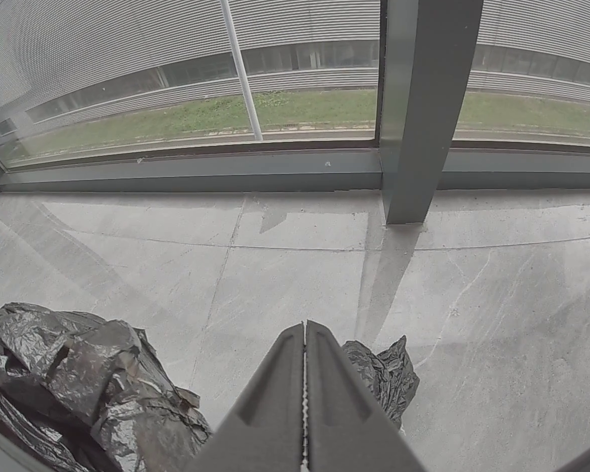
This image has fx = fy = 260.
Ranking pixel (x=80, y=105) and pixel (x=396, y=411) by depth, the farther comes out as pixel (x=80, y=105).
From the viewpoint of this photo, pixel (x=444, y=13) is 15.2 centimetres away.
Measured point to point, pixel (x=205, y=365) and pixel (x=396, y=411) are 24.4 centimetres apart.
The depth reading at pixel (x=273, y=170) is 46.5 centimetres.
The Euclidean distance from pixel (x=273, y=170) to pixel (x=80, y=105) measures 51.7 centimetres.
